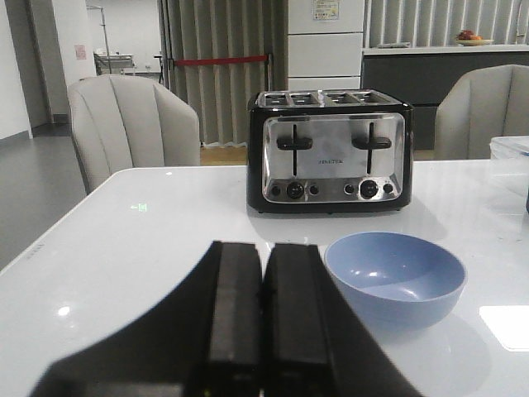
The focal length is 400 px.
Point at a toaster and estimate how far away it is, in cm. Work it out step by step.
Location: (330, 149)
Edge pixels: (248, 151), (412, 151)
Apparent size = 412 - 248 = 164 px
Actual size ≈ 25.4 cm
Depth = focal length × actual size / apparent size = 400 × 25.4 / 164 = 62.0 cm
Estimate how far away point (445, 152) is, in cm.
169.8
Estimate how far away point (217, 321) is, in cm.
8.2
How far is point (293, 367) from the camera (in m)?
0.071
